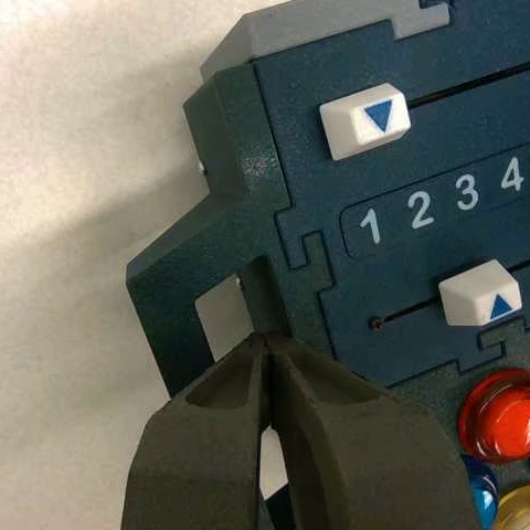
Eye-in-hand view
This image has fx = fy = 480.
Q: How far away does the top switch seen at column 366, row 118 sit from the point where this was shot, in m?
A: approximately 0.11 m
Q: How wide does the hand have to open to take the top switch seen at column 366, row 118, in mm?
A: approximately 19 mm
